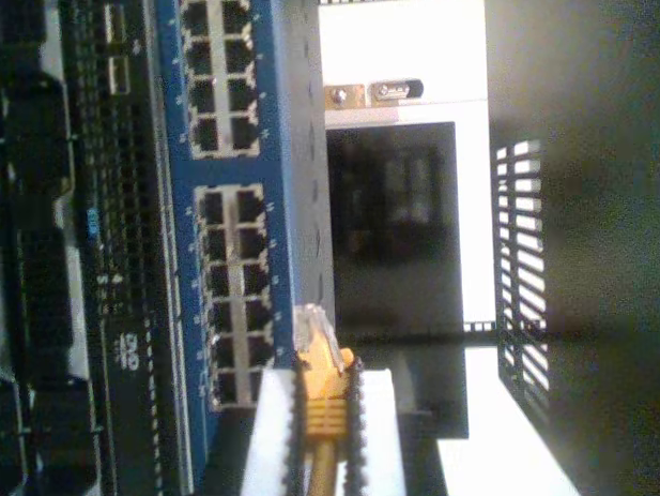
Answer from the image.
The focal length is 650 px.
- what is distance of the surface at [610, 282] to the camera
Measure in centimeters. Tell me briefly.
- Close to 32.7 cm.
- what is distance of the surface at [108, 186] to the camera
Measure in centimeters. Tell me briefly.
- Close to 23.4 cm.
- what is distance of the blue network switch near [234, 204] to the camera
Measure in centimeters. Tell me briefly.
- Close to 24.3 cm.
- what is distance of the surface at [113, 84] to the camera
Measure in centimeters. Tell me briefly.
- Close to 23.2 cm.
